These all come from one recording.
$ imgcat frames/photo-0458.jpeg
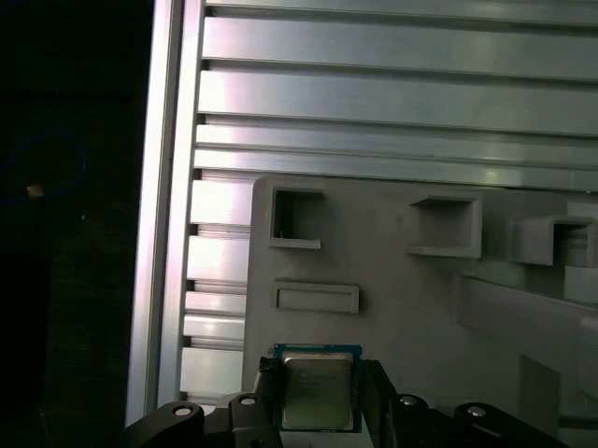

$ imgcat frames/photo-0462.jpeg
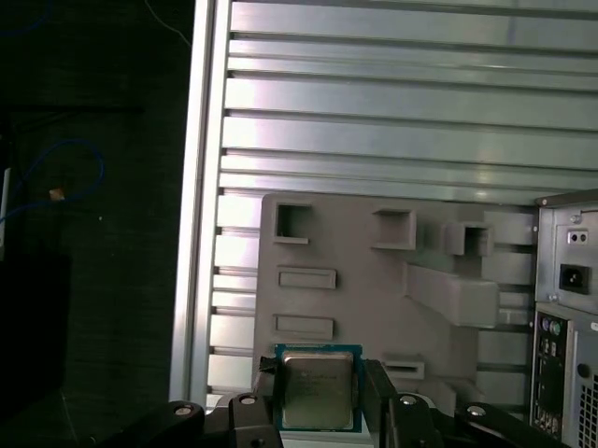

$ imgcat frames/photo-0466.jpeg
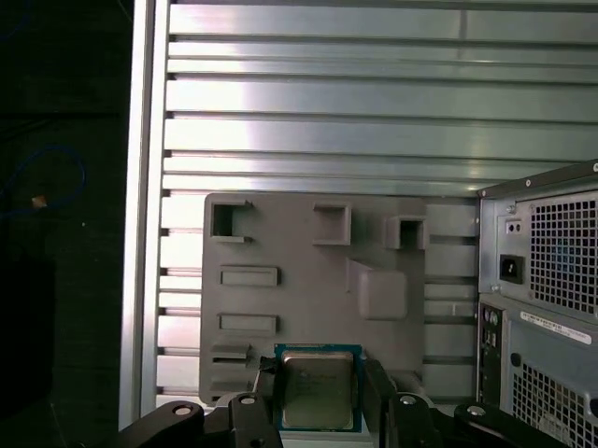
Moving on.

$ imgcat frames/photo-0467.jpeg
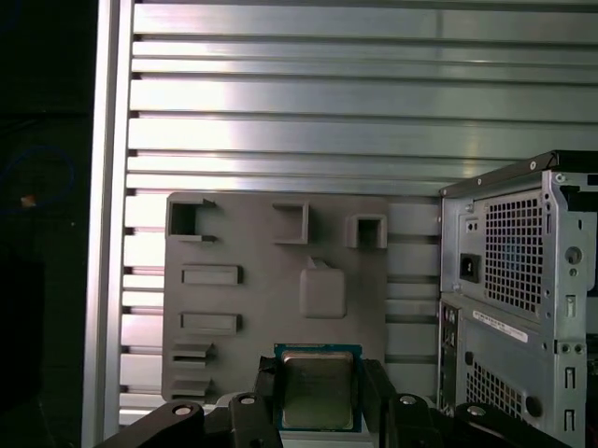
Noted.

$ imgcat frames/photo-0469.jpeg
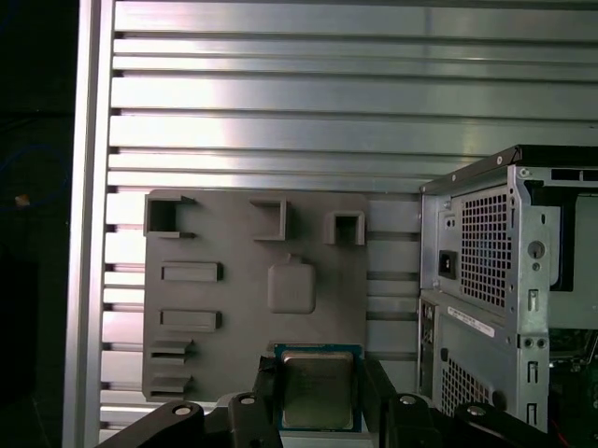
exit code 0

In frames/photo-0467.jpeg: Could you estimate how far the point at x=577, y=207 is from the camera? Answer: Its depth is about 19.7 cm.
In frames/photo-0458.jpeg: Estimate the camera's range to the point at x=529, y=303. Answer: The camera is 17.1 cm from the point at x=529, y=303.
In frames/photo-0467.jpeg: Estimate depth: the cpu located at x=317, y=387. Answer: The cpu located at x=317, y=387 sits about 15.2 cm away.
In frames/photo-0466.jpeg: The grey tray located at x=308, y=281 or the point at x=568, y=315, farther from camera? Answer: The grey tray located at x=308, y=281, it's more distant.
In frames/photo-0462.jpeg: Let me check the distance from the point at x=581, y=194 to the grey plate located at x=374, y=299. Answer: It comes to 19.6 cm.
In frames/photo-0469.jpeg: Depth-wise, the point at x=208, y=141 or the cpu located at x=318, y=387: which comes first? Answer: The cpu located at x=318, y=387, I think.
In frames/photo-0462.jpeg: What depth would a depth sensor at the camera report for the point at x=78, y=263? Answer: Somewhere near 123.3 cm.
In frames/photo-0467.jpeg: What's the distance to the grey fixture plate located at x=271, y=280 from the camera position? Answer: Close to 36.3 cm.
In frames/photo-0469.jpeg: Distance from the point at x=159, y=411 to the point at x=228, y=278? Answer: It's about 26.6 cm.
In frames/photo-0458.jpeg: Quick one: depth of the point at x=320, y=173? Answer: It's about 26.3 cm away.
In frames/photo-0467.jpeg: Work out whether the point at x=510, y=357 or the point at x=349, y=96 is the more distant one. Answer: The more distant is the point at x=349, y=96.
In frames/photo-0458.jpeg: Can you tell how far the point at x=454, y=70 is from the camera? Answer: I'd estimate 26.2 cm.
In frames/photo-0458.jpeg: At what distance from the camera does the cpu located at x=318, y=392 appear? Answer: It's 14.8 cm away.
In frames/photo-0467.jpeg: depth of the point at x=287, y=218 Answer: Approximately 36.4 cm.
